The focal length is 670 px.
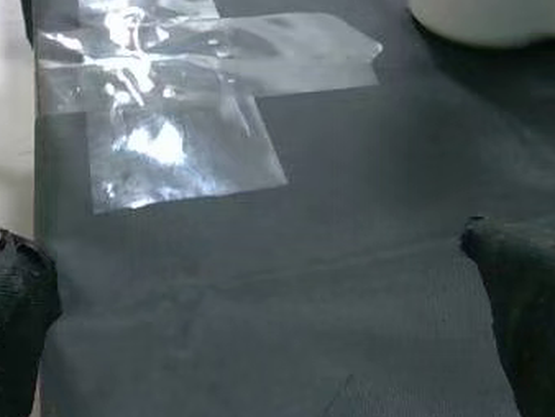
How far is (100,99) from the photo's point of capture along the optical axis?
9.41 inches

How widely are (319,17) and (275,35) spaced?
0.025 meters

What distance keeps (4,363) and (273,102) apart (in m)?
0.175

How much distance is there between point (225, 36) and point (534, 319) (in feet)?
0.686

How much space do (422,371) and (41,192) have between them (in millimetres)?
123

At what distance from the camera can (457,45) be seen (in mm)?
280

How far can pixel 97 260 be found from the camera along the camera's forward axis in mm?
186

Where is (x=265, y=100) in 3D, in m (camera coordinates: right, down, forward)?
(-0.004, -0.039, 0.244)

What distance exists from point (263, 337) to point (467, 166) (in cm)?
9.6

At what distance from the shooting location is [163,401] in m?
0.157

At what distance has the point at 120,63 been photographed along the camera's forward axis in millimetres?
255

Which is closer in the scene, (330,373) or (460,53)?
(330,373)

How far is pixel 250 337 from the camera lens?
172mm

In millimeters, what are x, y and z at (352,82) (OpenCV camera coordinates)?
(28, -47, 255)

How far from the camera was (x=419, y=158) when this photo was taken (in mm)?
227

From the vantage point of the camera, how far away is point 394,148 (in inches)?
9.06

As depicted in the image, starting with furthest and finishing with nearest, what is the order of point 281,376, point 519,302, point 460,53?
point 460,53
point 281,376
point 519,302

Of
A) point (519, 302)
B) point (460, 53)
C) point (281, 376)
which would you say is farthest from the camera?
point (460, 53)

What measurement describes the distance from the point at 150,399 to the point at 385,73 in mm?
159

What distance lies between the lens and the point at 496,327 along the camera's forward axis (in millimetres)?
100

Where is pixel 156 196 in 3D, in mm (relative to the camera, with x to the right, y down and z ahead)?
(-37, -4, 206)

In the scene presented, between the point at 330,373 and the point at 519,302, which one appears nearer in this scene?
the point at 519,302
